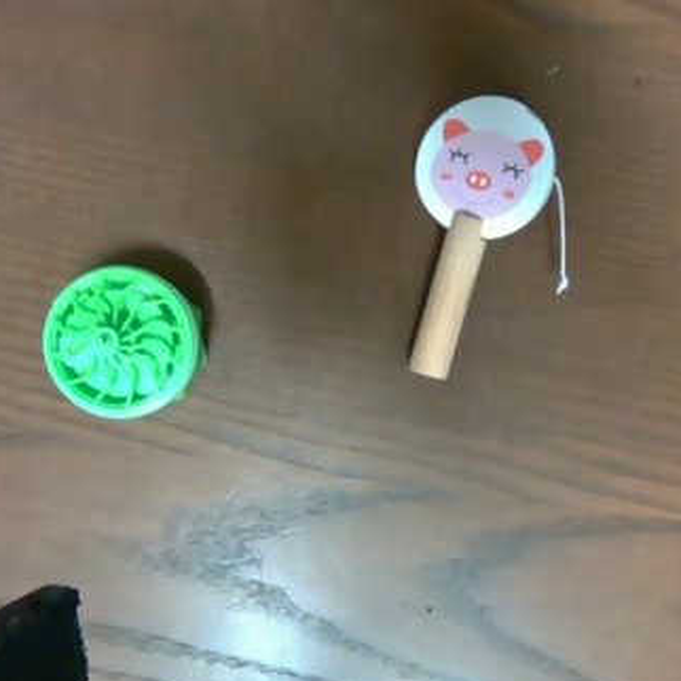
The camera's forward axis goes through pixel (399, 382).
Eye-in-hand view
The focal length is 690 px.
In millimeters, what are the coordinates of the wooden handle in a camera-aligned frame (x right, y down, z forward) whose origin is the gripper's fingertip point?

(23, -82, 147)

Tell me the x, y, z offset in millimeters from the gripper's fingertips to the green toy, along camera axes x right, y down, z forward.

(-92, -44, 136)

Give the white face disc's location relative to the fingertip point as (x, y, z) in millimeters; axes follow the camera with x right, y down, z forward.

(31, -116, 146)

